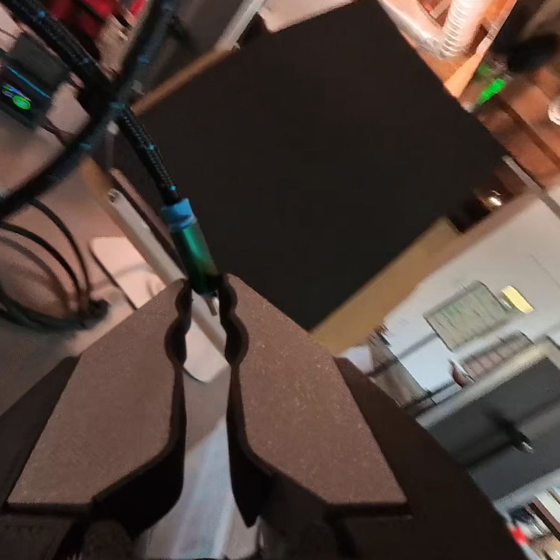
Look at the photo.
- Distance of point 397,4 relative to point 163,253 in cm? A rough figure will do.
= 577
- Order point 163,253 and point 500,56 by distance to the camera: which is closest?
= point 163,253
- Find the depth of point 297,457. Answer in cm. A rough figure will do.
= 7
